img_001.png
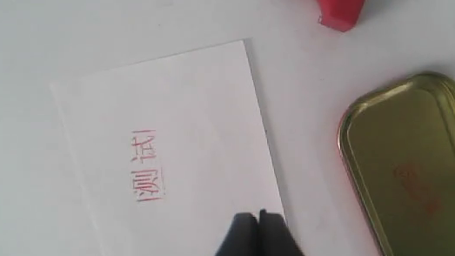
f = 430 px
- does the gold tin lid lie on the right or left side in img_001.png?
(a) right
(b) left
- a
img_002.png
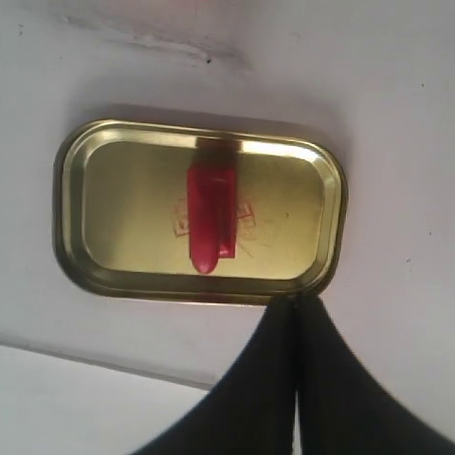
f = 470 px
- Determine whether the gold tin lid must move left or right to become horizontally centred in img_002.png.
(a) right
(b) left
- a
